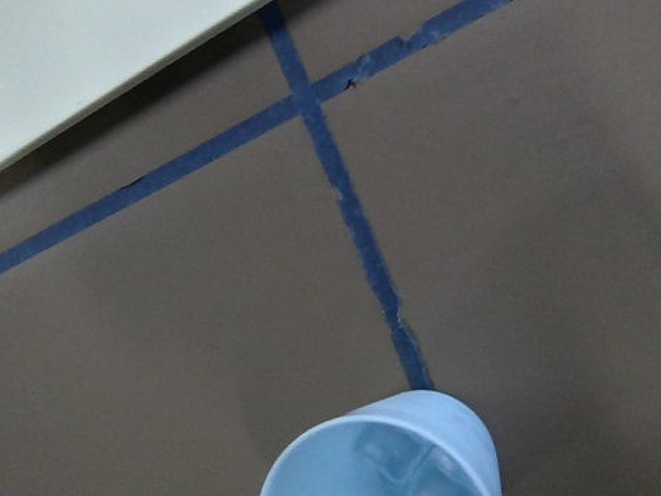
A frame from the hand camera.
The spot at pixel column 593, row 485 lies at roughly 24.7 cm from the camera.
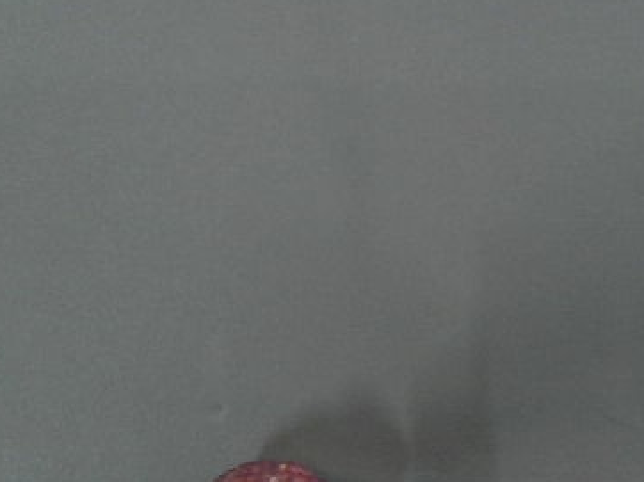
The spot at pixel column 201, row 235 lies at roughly 20.0 cm from the camera.
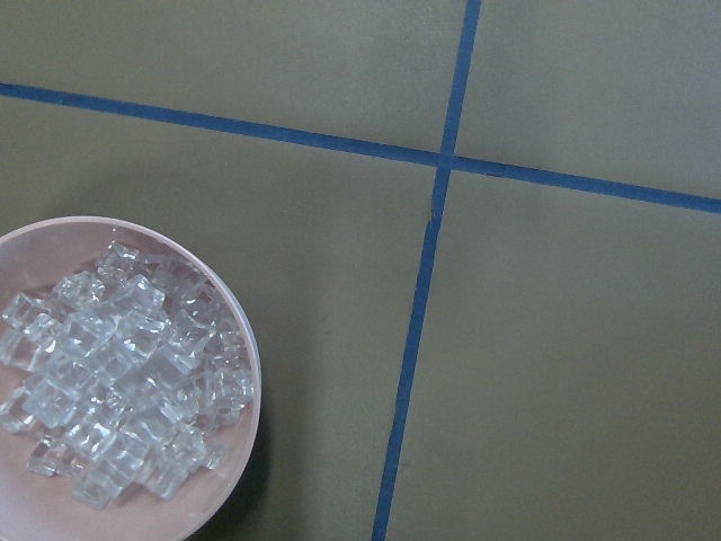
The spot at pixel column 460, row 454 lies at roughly 38.5 cm from the camera.
